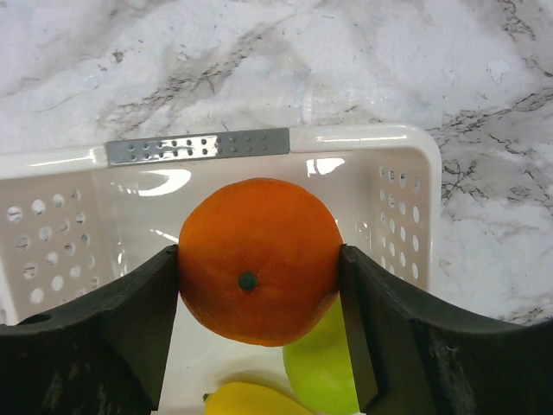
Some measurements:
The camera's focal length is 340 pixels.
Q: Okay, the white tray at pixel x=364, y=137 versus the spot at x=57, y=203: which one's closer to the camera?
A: white tray at pixel x=364, y=137
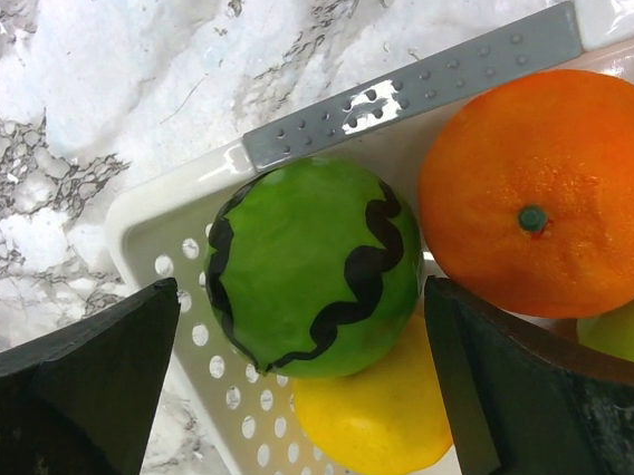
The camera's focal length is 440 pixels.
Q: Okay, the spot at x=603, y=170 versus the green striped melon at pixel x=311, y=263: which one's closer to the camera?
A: spot at x=603, y=170
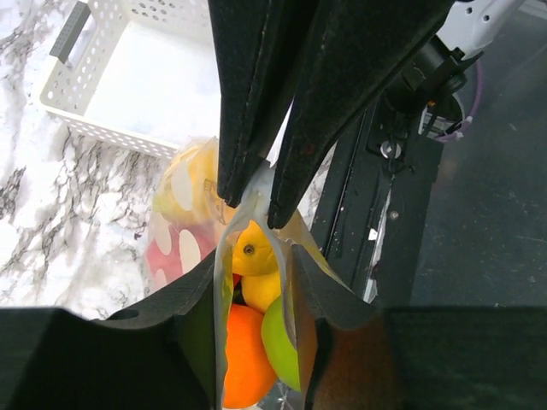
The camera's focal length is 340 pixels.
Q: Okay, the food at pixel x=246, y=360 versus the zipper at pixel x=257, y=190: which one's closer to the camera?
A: zipper
